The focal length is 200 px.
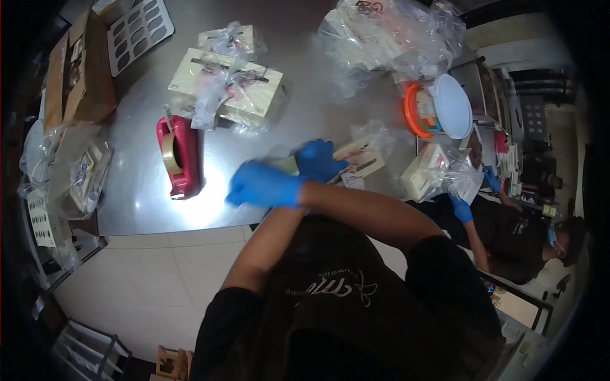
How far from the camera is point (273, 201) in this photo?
288 millimetres

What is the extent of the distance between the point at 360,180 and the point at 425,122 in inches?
13.46

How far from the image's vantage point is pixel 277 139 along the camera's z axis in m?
0.513

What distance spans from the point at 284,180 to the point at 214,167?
0.291 metres

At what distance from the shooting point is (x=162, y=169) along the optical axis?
441 millimetres

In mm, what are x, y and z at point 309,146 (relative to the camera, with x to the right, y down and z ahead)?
(21, -106, 483)

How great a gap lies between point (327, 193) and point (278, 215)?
5.29 inches

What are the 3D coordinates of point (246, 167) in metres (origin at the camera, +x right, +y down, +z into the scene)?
(-0.087, -0.034, 0.302)

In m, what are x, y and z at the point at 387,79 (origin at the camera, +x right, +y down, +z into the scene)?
(0.310, -0.395, 0.570)

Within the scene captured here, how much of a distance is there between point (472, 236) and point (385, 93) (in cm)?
72.1

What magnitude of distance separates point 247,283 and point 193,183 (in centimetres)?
28.2

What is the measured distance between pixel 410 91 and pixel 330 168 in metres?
0.478

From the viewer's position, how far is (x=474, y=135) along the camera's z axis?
758 mm

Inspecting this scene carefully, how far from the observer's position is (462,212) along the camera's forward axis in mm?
664

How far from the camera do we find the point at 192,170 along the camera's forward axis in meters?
0.427

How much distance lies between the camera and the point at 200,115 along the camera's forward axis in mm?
336

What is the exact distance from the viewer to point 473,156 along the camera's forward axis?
71.9cm

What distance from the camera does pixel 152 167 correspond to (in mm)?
431
